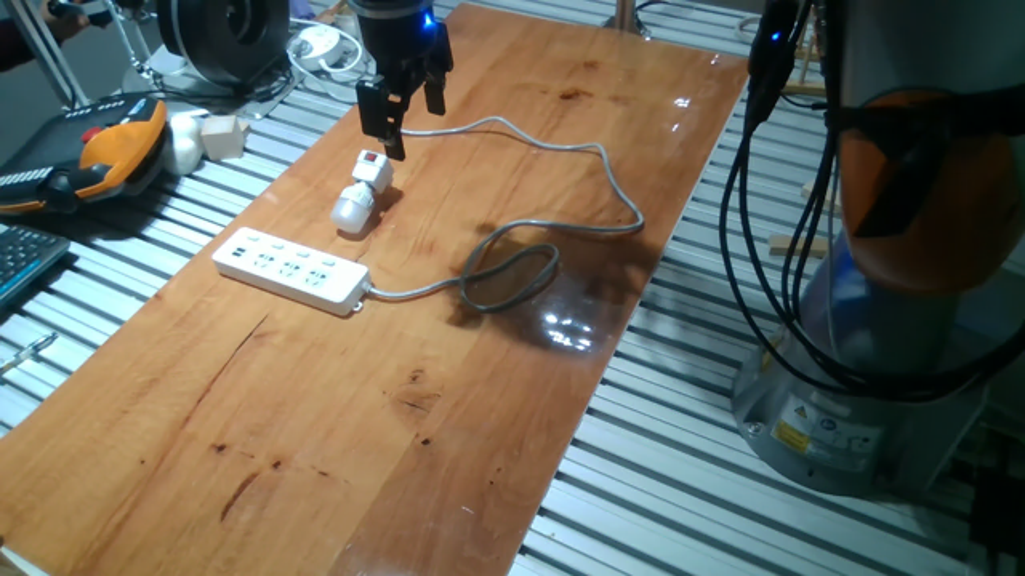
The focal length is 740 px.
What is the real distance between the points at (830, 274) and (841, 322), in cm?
4.7
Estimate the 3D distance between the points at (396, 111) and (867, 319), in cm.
49.6
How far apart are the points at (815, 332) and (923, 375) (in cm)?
9.5
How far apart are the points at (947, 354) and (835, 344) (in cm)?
9.2
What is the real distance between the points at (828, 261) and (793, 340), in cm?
8.1
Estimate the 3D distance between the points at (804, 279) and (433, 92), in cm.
44.8
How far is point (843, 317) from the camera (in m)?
0.667
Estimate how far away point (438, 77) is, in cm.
80.6
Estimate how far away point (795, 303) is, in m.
0.711
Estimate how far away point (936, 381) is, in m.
0.655
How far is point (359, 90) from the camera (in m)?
0.727
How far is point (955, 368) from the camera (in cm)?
65.8
